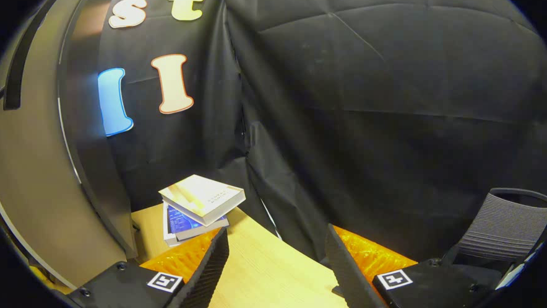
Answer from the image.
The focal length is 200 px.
Quick one: depth of point 185,82?
a. 37.7 centimetres
b. 76.4 centimetres
-> b.
what is distance between point 407,26 and point 268,106
a. 60.6 centimetres
b. 37.2 centimetres
c. 98.9 centimetres
d. 22.8 centimetres
-> a.
What's the length of the vector from point 210,35 to point 179,67?
a. 28.0 centimetres
b. 60.4 centimetres
-> a.
what is distance of point 179,67 to the camera
a. 126.9 centimetres
b. 385.2 centimetres
c. 221.1 centimetres
d. 72.8 centimetres
-> d.
